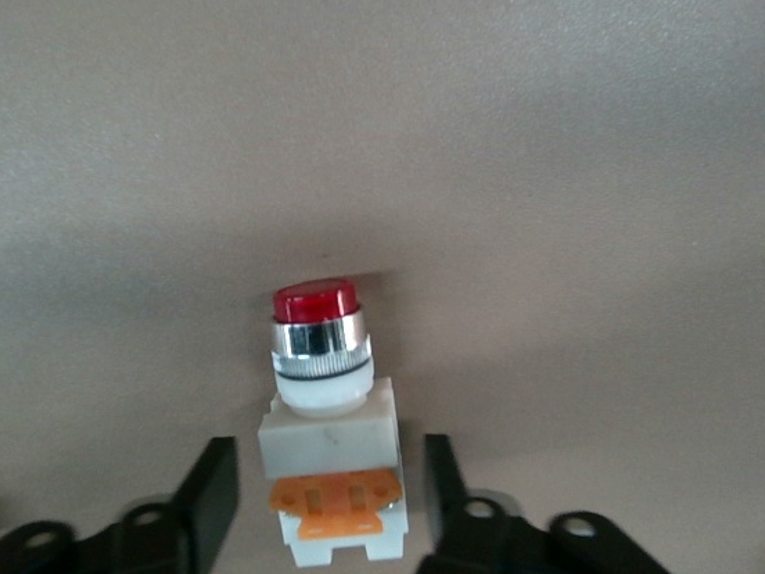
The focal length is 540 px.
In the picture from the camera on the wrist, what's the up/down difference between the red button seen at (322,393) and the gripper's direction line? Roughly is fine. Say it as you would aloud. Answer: three centimetres up
